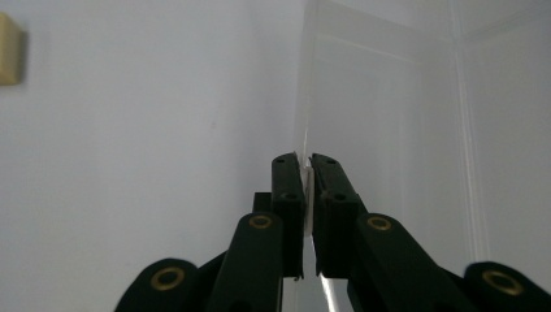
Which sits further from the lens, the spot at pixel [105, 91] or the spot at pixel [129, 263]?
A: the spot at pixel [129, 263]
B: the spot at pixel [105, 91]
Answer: B: the spot at pixel [105, 91]
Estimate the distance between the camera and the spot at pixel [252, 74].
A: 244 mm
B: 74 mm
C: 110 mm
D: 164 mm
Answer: D: 164 mm
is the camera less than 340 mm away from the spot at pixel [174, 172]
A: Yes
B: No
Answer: A: Yes
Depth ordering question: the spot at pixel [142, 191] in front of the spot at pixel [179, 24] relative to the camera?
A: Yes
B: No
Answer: A: Yes
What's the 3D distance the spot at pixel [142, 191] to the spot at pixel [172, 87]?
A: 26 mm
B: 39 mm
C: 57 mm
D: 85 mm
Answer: C: 57 mm
